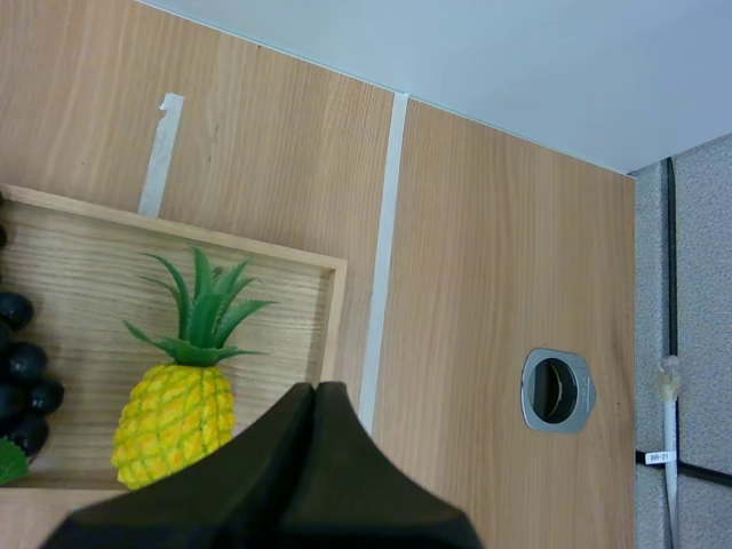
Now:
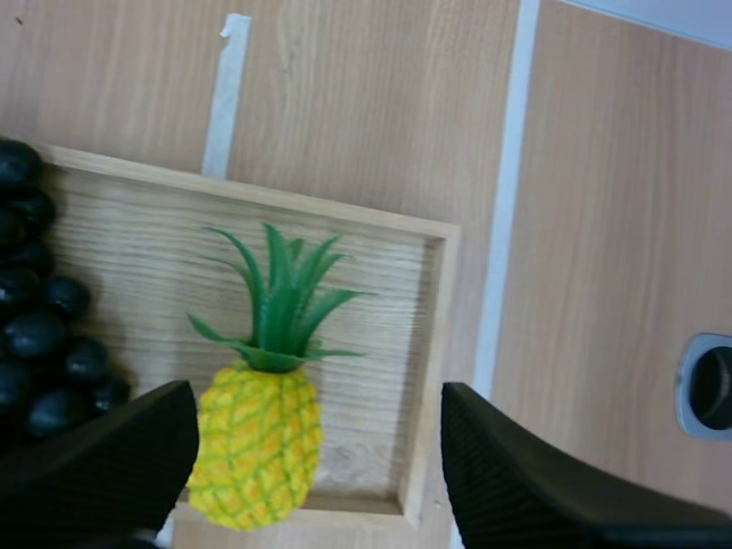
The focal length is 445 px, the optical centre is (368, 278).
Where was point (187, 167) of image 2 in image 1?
[125, 207]
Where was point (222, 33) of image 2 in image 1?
[160, 107]
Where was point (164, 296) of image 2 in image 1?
[99, 313]
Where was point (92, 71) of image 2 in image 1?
[46, 128]
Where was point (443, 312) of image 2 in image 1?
[334, 326]
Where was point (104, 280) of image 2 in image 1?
[45, 298]
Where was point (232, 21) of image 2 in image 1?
[169, 98]
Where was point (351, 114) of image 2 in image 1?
[264, 174]
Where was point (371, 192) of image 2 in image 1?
[278, 234]
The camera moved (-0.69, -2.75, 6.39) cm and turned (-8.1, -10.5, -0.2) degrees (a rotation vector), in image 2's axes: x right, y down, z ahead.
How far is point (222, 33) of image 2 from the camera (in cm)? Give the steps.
Same point in image 1: (160, 107)
Lens distortion: small
With the camera's turn undone = (160, 107) rotated by (8.1, 10.5, 0.2) degrees = (243, 44)
Parallax in x = 243 - 222 = 21 px
Pixels from centre = 243 - 368 = -125 px
Depth = (focal length × move right - pixels from centre × move ahead) / parallax = (445 × (-0.69) - (-125) × 6.39) / 21 = (-307.05 - (-798.75)) / 21 = 491.7 / 21 = 23.4 cm
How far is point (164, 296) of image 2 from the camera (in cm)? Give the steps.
Same point in image 1: (99, 313)
Lens distortion: small
With the camera's turn undone = (99, 313) rotated by (8.1, 10.5, 0.2) degrees = (201, 249)
Parallax in y = 249 - 296 = -47 px
Pixels from centre = 249 - 278 = -29 px
Depth = (focal length × move down - pixels from centre × move ahead) / parallax = (445 × (-2.75) - (-29) × 6.39) / (-47) = (-1223.75 - (-185.31)) / (-47) = -1038.44 / (-47) = 22.1 cm
